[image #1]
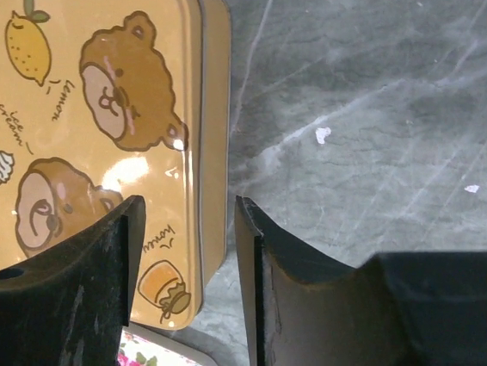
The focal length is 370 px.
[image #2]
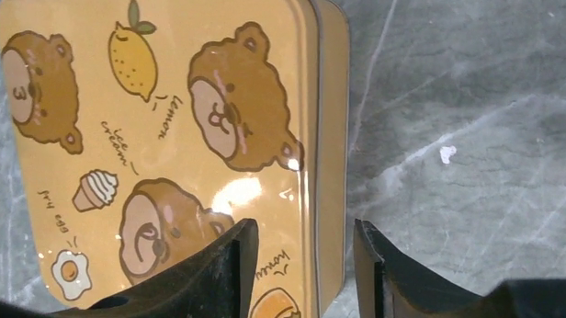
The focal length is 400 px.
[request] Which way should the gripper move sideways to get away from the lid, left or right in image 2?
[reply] right
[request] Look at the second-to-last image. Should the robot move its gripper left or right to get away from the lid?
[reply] right
